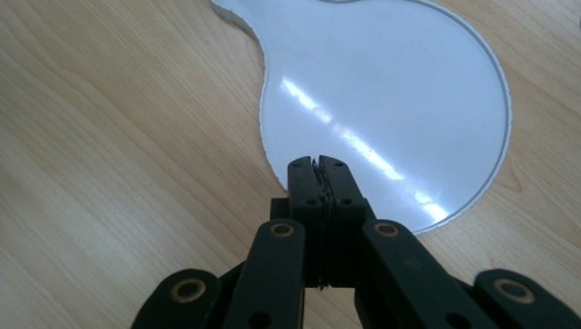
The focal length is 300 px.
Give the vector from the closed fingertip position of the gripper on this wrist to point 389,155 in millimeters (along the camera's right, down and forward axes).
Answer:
(59, -12, 89)

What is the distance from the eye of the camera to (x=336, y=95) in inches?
8.17

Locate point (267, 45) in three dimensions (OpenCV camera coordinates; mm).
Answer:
(-16, -84, 212)

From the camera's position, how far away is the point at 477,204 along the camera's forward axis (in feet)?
0.683

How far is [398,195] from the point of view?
0.199 meters

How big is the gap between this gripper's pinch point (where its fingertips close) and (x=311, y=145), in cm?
9.5

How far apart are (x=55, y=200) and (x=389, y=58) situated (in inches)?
10.79

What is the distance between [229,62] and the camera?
22.6 cm

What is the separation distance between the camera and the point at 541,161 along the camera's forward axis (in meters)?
0.207

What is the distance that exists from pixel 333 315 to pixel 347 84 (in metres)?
0.164

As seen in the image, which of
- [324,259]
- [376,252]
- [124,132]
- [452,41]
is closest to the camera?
[376,252]

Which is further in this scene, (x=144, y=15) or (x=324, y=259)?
(x=144, y=15)

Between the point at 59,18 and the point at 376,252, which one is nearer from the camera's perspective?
the point at 376,252

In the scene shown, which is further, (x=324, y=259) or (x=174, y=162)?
(x=174, y=162)

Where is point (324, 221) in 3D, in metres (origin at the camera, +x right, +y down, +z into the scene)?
(0.010, 0.016, 0.084)

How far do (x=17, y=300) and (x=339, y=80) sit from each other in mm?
296

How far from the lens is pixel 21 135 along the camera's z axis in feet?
0.773

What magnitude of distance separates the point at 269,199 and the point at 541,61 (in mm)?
218

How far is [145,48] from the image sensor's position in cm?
23.1

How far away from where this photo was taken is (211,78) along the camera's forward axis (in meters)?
0.226

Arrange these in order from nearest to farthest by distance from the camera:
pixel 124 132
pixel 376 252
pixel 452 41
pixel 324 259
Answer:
pixel 376 252, pixel 324 259, pixel 452 41, pixel 124 132

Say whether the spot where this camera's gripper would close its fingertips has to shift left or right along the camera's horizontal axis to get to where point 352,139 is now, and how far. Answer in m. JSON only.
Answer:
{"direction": "right", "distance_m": 0.034}

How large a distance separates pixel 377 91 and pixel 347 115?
0.089 feet

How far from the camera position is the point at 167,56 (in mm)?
230

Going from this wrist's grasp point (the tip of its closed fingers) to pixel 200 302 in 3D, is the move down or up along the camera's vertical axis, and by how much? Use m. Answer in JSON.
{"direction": "down", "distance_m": 0.017}

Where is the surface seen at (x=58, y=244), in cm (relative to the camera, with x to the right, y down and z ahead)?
(-18.0, 6.2, 22.9)

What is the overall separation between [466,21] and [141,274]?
1.000 feet
